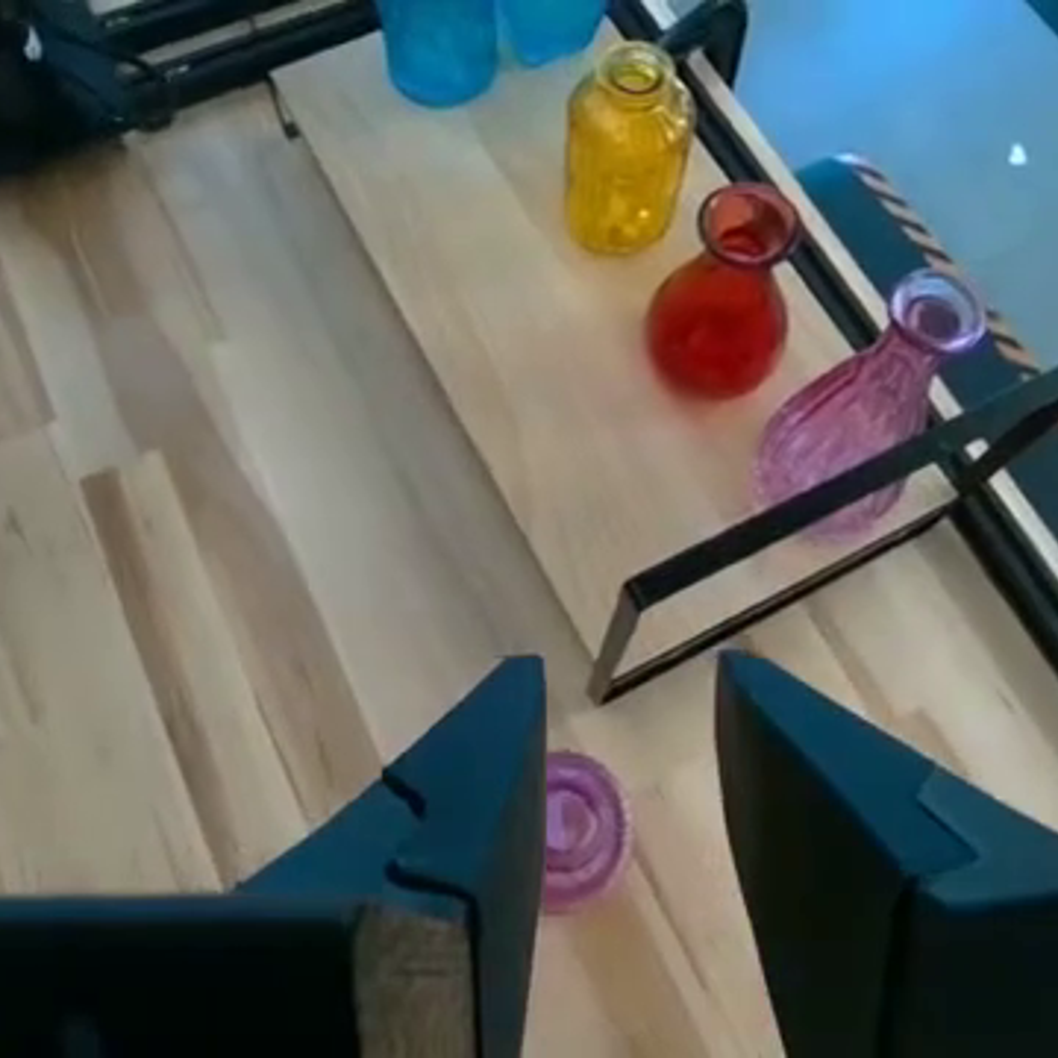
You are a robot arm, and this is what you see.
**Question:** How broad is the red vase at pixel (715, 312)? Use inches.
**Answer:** ~2.1 in

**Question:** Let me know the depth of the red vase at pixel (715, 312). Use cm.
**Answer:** ~43.1 cm

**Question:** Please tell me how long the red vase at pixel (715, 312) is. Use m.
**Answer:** ~0.102 m

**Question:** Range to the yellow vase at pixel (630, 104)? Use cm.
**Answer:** ~43.1 cm

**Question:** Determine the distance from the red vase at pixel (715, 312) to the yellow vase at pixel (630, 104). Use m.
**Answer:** ~0.102 m

